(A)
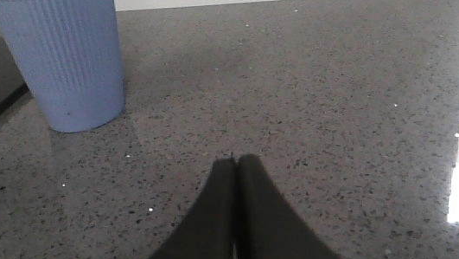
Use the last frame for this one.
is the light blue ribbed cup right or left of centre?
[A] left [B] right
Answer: A
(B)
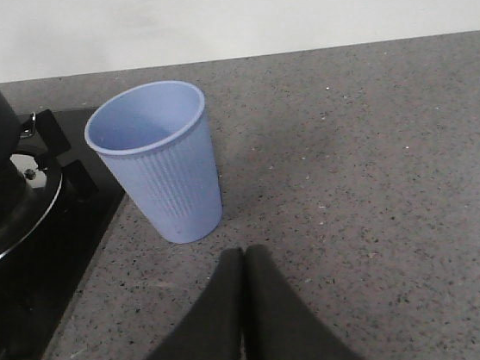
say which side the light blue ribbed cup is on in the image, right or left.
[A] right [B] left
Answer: B
